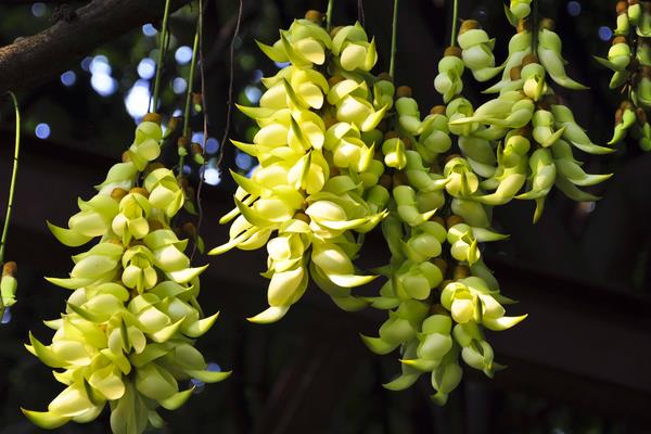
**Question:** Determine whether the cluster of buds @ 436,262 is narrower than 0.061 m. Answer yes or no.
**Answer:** no

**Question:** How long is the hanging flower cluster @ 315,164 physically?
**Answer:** Somewhere around 0.26 m.

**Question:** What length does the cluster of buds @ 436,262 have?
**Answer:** Roughly 0.27 m.

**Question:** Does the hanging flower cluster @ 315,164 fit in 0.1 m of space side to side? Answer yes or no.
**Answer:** no

